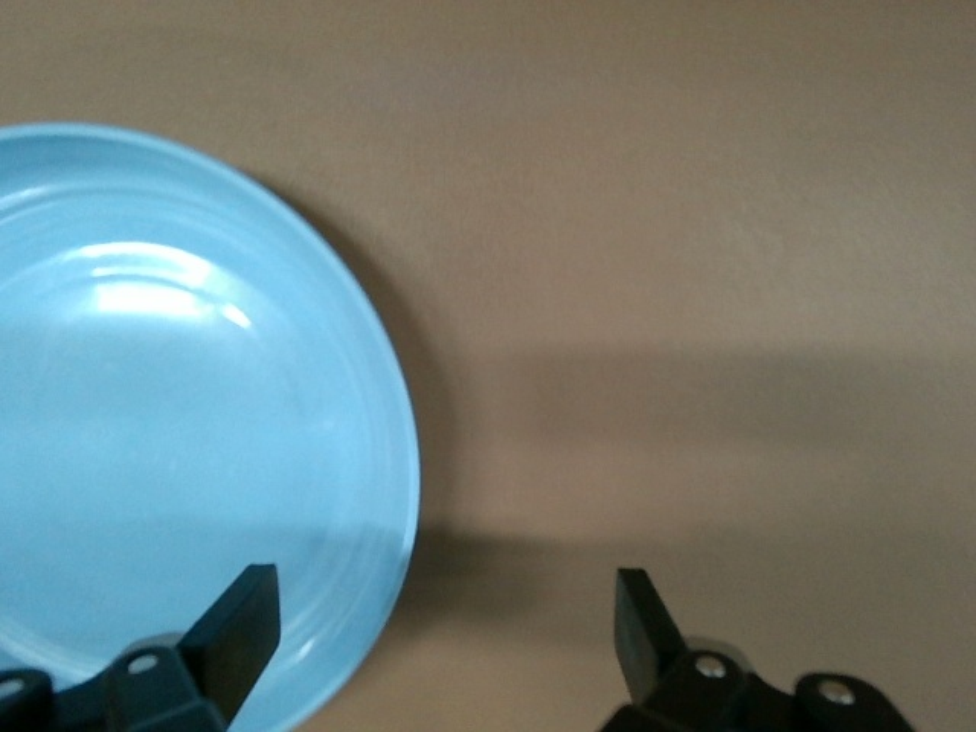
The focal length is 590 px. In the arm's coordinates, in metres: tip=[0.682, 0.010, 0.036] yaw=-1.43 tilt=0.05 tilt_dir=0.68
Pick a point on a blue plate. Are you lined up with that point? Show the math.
Blue plate: at (208, 420)
Where the gripper would land: (461, 536)
Error right in the image ≈ -0.081 m
Error up in the image ≈ 0.042 m
Image right, in the arm's axes = (cos(yaw), sin(yaw)) = (cos(-1.43), sin(-1.43)) = (0.140, -0.990)
Image up, in the arm's axes = (-sin(yaw), cos(yaw)) = (0.990, 0.140)
Move = error right · image right + error up · image up = -0.081 · (0.140, -0.990) + 0.042 · (0.990, 0.140) = (0.030, 0.086) m
New position = tip + move = (0.682, 0.010) + (0.030, 0.086) = (0.712, 0.096) m
Length of the move = √(0.030² + 0.086²) = 0.091 m
Lined up (within 0.02 m)? 0.091 ≥ 0.02, so no
